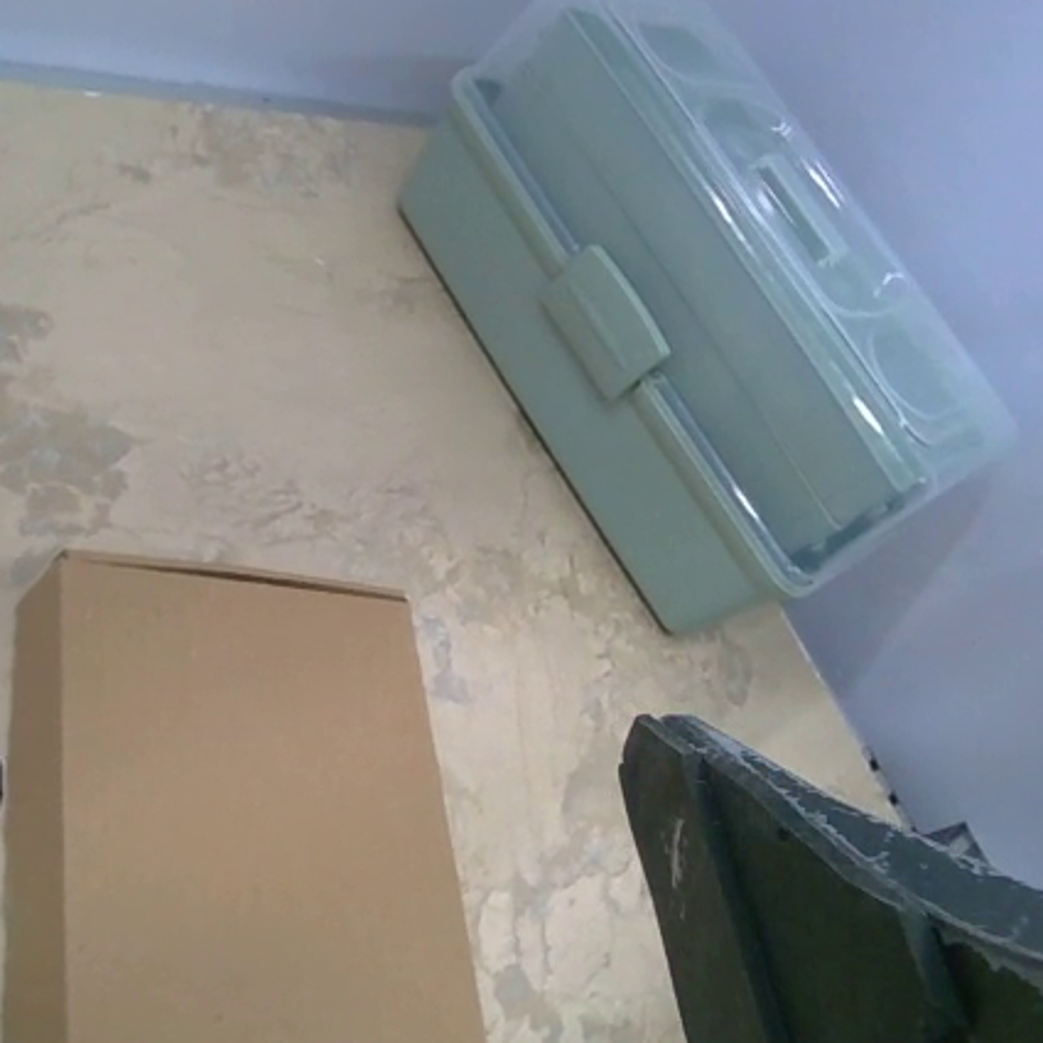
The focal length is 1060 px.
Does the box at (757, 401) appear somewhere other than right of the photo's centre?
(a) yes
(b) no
b
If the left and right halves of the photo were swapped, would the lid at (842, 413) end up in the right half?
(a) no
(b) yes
a
